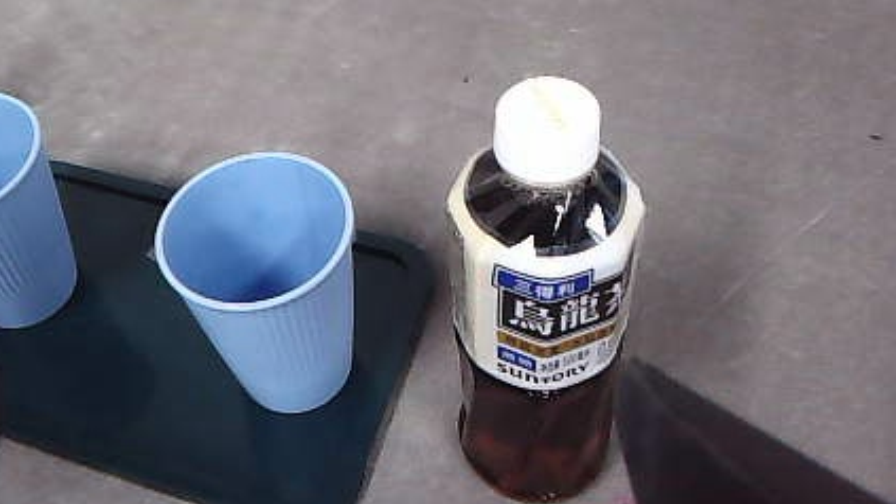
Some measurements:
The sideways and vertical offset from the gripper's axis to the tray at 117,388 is 93 millimeters left and 201 millimeters down.
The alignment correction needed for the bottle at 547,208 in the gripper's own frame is 72 millimeters right and 45 millimeters down.
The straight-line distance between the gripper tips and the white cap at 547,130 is 174 millimeters.
